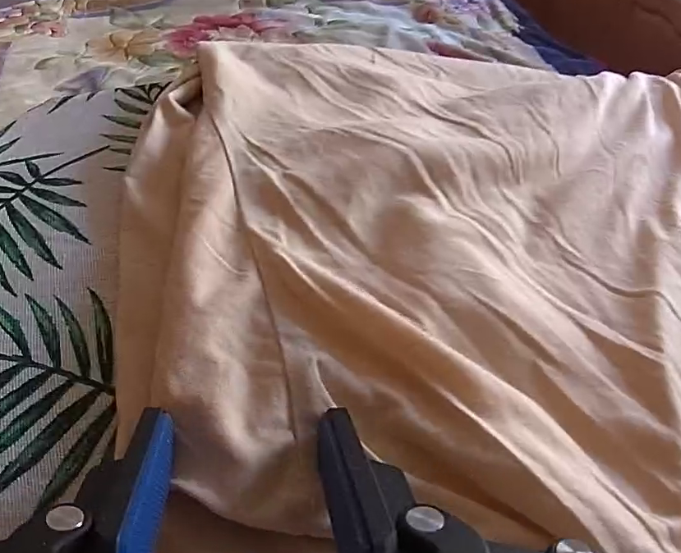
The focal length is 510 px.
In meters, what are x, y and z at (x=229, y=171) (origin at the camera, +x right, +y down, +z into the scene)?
(-0.036, -0.036, 0.165)

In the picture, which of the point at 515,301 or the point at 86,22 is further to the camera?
the point at 86,22

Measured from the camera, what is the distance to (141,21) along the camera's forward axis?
842 millimetres

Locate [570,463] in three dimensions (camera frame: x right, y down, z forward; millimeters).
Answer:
(63, 47, 118)

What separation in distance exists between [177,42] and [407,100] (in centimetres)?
72.6

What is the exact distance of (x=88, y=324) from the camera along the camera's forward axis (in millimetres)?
141

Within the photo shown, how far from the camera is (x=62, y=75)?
0.654m

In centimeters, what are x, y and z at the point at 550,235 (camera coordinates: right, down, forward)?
(8.3, -1.6, 18.7)

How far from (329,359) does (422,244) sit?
55mm

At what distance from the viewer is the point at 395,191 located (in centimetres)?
17.5

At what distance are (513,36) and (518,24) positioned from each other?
10.5cm

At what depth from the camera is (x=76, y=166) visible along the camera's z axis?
18.6 centimetres

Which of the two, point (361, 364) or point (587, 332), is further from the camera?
point (587, 332)

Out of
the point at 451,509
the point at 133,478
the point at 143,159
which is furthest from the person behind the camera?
the point at 143,159

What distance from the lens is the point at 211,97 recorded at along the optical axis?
19.4cm

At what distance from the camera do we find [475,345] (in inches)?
5.60

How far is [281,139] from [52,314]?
10.2 cm

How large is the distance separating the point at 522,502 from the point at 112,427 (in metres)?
0.108

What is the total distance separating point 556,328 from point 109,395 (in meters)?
0.139

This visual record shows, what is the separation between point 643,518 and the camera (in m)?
0.114

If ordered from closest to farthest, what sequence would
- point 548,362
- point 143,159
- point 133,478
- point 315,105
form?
point 133,478 → point 548,362 → point 143,159 → point 315,105

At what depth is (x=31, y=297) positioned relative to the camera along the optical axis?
5.63 inches
